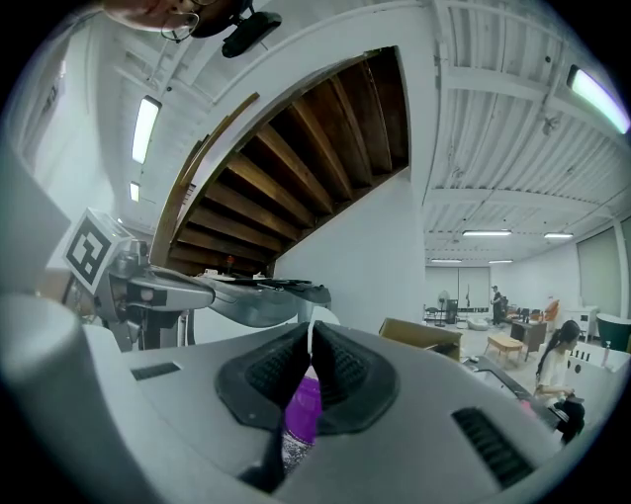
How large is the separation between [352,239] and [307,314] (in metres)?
0.988

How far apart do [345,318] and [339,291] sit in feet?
1.052

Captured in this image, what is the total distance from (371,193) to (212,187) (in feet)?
5.356

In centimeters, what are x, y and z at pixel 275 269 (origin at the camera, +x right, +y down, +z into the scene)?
(-55.7, 24.2, 203.1)

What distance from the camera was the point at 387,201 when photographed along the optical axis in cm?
159.1

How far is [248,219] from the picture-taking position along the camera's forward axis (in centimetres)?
143.5

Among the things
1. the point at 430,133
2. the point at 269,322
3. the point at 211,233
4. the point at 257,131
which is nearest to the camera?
the point at 269,322

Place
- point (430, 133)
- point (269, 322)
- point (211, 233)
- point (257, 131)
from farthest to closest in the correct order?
point (211, 233), point (430, 133), point (257, 131), point (269, 322)

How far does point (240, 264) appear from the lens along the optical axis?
1887mm

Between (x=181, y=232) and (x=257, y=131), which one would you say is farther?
(x=181, y=232)

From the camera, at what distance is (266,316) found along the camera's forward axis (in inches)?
21.03

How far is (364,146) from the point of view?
1.194 metres

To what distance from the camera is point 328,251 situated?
175.8 centimetres

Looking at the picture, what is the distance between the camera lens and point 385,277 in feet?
4.937

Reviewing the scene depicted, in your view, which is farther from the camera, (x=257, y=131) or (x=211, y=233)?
(x=211, y=233)

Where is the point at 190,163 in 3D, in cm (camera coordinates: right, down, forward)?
(-124.1, -87.1, 108.6)

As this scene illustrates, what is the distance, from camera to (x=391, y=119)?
3.298ft

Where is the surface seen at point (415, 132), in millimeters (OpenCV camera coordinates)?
(869, -1032, 932)

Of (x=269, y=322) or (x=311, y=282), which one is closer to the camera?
(x=269, y=322)

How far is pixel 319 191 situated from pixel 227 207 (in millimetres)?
871

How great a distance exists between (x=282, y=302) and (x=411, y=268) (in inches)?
55.63

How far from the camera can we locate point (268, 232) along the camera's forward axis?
1746 millimetres

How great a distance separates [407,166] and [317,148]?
3.971ft
